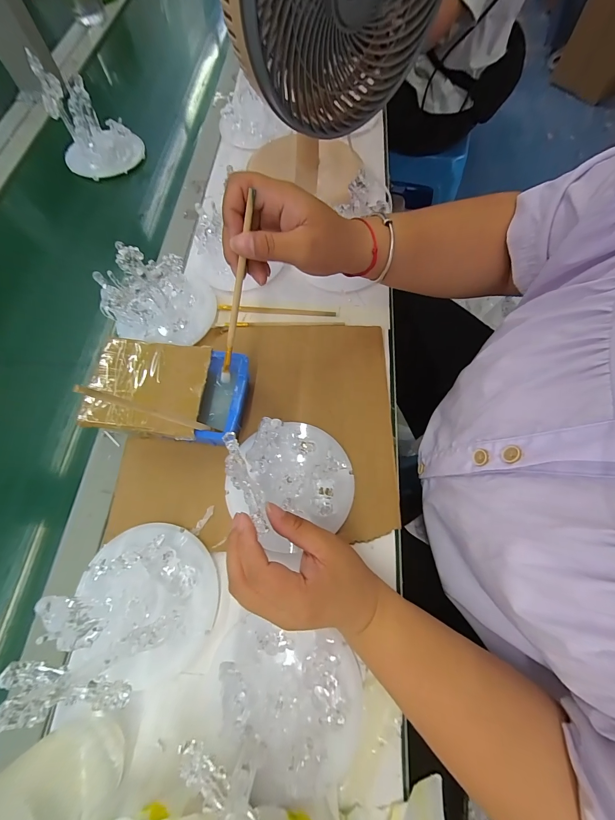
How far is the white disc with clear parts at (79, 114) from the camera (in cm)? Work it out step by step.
Edge pixels: (25, 48), (138, 166)
True size across the view ≈ 26.6 cm
Size in the image = √((138 − 25)² + (166 − 48)²) = 163 px
Focal length ≈ 320 px
Depth = focal length × true size / size in the image = 320 × 26.6 / 163 = 52.2 cm
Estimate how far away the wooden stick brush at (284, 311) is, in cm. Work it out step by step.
Edge pixels: (218, 307), (337, 314)
True size across the view ≈ 16.0 cm
Size in the image = √((337 − 218)² + (314 − 307)²) = 119 px
Depth = focal length × true size / size in the image = 320 × 16.0 / 119 = 43.0 cm
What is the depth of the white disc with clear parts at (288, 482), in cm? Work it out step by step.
Edge pixels: (286, 421), (286, 554)
True size across the view ≈ 13.8 cm
Size in the image = 554 − 421 = 133 px
Depth = focal length × true size / size in the image = 320 × 13.8 / 133 = 33.2 cm
